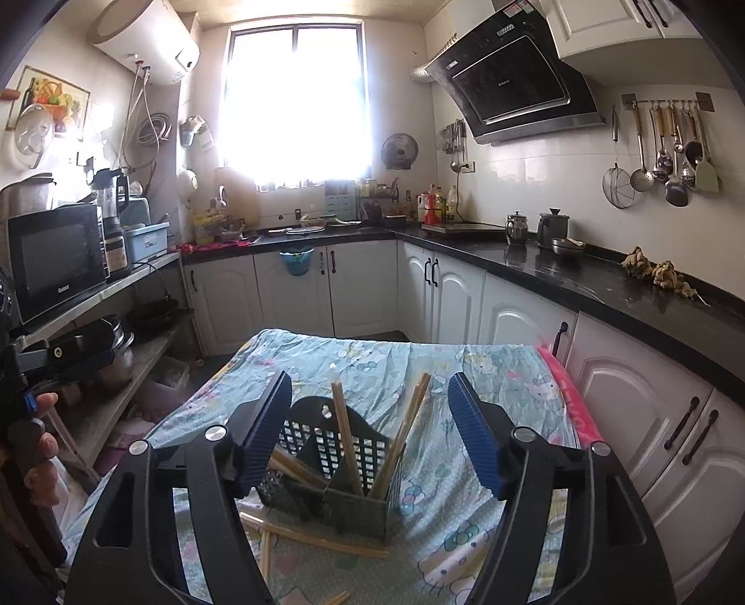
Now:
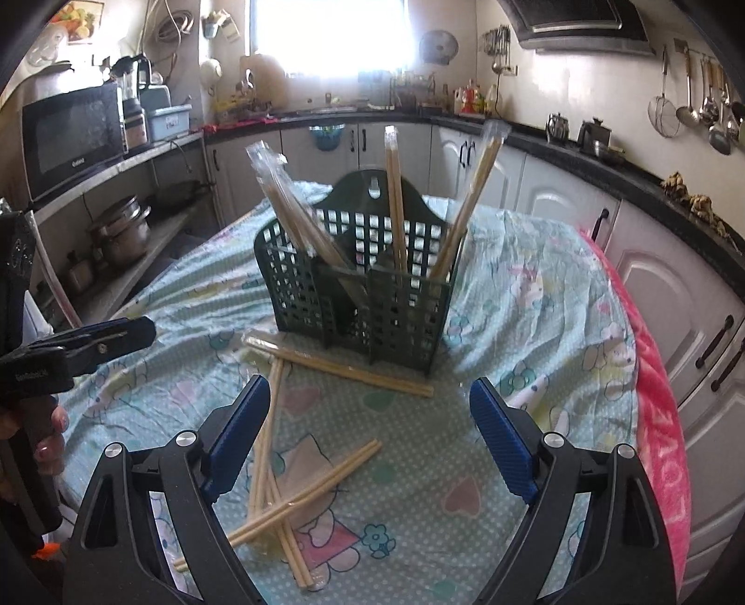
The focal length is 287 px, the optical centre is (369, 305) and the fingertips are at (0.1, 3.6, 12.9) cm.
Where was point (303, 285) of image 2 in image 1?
[278, 485]
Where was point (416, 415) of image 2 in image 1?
[375, 572]
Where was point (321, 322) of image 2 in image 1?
[296, 507]
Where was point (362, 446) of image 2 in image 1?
[335, 595]
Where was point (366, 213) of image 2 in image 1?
[322, 428]
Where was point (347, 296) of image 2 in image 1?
[314, 494]
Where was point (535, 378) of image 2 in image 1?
[478, 532]
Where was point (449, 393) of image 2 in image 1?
[401, 555]
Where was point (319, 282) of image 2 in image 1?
[290, 489]
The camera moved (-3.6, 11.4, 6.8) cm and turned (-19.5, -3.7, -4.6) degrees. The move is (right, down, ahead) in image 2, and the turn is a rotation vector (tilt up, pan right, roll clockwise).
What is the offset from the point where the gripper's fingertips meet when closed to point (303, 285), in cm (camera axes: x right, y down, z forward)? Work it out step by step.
In image 1: (278, 485)
Lens distortion: too large to triangulate
Estimated depth ≈ 25.2 cm
Right of the camera ≈ -6.0 cm
Down from the camera ≈ -1.8 cm
Offset = (right, down, depth) − fingertips = (-6.0, -1.8, 25.2) − (0.1, 3.6, 12.9) = (-6.1, -5.4, 12.3) cm
Between the fingers? no
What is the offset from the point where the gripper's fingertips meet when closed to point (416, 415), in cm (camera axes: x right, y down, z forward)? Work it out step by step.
In image 1: (375, 572)
Lens distortion: too large to triangulate
Estimated depth ≈ 22.8 cm
Right of the camera ≈ 3.9 cm
Down from the camera ≈ 9.3 cm
Offset = (right, down, depth) − fingertips = (3.9, 9.3, 22.8) − (0.1, 3.6, 12.9) = (3.8, 5.7, 9.9) cm
Between the fingers? no
